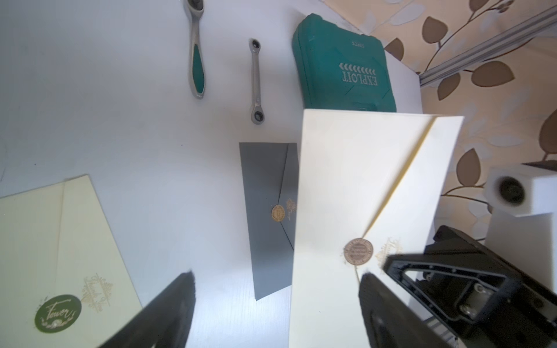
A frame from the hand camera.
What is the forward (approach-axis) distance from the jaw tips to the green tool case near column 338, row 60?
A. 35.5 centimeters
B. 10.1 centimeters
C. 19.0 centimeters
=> A
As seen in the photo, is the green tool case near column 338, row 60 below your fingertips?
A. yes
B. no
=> B
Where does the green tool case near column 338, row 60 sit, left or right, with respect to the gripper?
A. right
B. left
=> A
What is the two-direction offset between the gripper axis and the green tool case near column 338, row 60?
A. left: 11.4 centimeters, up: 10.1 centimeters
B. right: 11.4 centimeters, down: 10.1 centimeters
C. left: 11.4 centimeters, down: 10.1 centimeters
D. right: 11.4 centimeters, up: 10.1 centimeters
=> D
